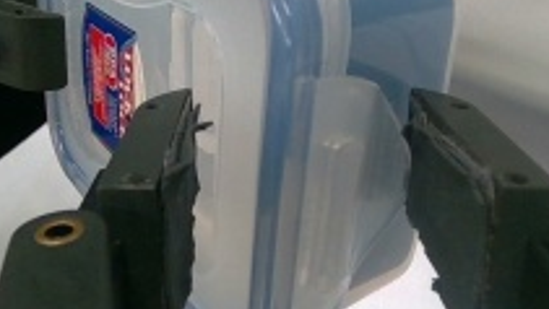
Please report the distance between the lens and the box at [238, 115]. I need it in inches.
3.6 in

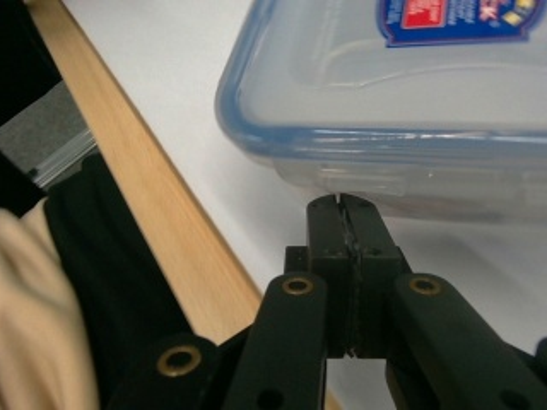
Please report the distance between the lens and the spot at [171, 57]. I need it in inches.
8.2 in

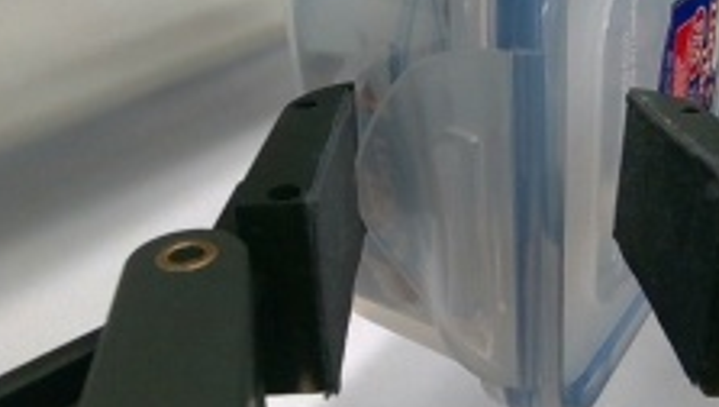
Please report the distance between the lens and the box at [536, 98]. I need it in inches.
3.8 in

